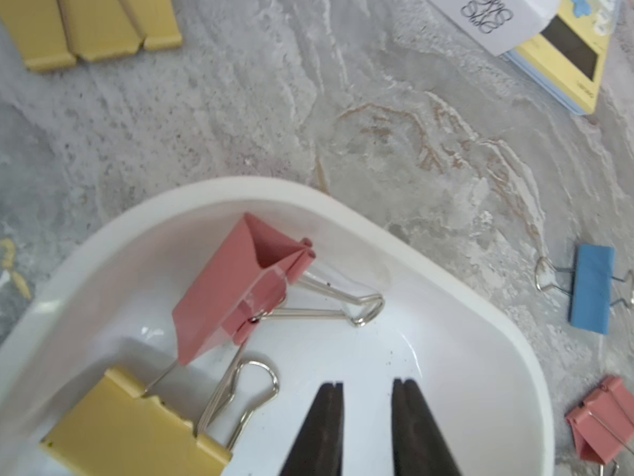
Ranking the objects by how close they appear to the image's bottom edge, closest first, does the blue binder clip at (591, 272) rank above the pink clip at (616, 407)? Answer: No
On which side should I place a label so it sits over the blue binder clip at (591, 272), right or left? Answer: Right
